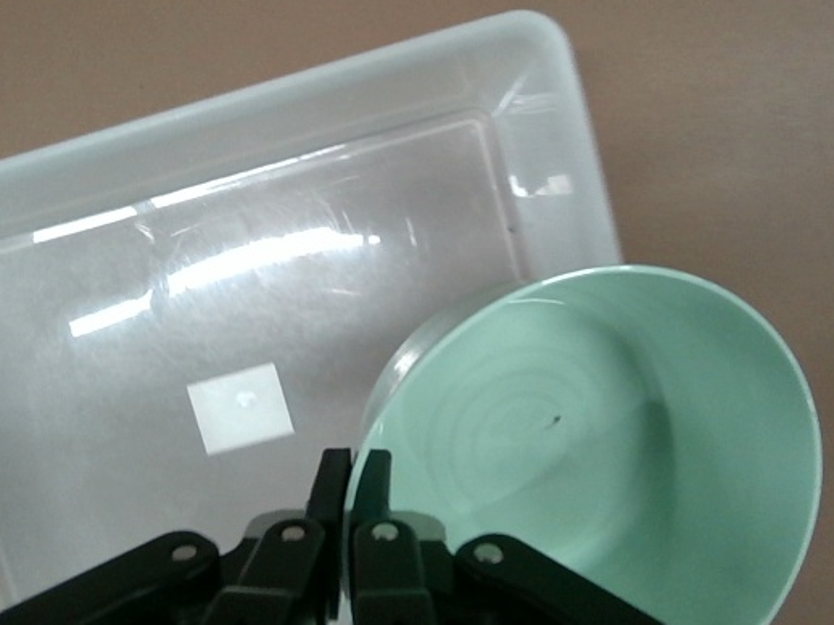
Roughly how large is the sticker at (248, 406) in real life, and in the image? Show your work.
True span ≈ 4.5 cm
Edge pixels: (196, 422), (283, 397)
Span in pixels = √((283 − 196)² + (422 − 397)²) = 91 px
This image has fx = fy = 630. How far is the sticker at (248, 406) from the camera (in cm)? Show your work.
Depth = focal length × true span ÷ span in pixels = 630 × 4.5 ÷ 91 = 31.2 cm
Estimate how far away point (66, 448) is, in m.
0.305
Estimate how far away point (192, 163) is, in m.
0.255
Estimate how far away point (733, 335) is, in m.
0.149
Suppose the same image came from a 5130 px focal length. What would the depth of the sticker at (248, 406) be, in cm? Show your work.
Depth = focal length × true span ÷ span in pixels = 5130 × 4.5 ÷ 91 = 253.7 cm
